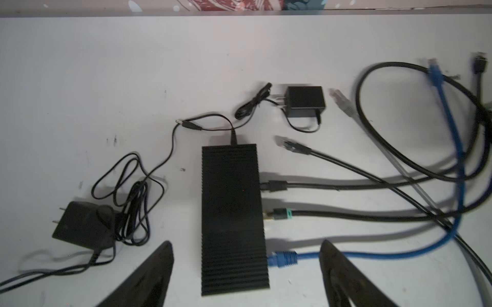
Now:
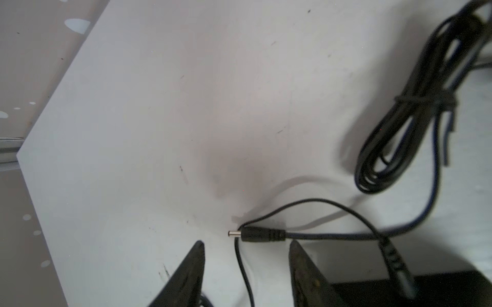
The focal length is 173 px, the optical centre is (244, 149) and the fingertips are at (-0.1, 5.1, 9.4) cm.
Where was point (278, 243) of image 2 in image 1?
[197, 131]
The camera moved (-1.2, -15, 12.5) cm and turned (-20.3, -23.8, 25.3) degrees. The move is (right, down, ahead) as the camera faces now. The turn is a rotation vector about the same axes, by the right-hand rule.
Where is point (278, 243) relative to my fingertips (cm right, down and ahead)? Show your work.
In image 1: (197, 131)
Lens distortion: small
Without the rotation = (197, 131) rotated by (20.3, 23.8, -25.3) degrees = (250, 75)
Disparity in y = 75 − 243 = -168 px
Pixels from centre = 75 − 149 = -74 px
Depth = (focal length × move down − pixels from centre × move ahead) / disparity = (173 × (-15) − (-74) × 12.5) / (-168) = (-2595 − (-925)) / (-168) = -1670 / (-168) = 9.9 cm
Right of the camera ≈ 2.0 cm
Down from the camera ≈ 5.0 cm
From the fingertips = (right, down, depth) − fingertips = (2.0, 5.0, 9.9) − (-0.1, 5.1, 9.4) = (2.1, -0.1, 0.5) cm
Between the fingers? maybe
